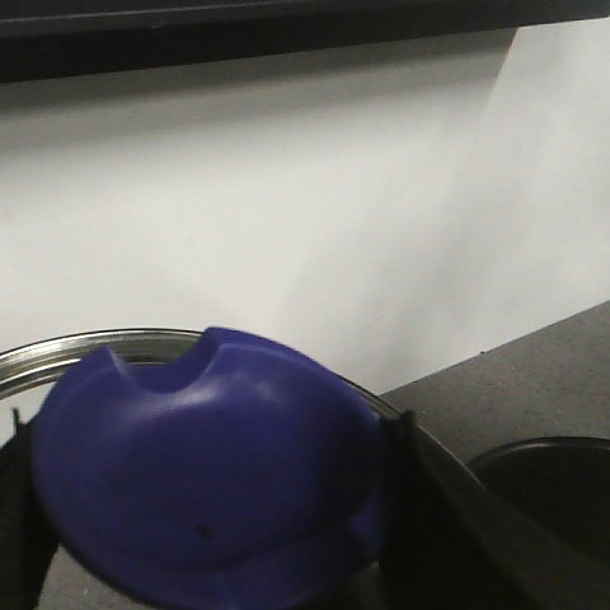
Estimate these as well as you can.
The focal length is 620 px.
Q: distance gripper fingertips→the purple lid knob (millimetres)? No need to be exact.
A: 14
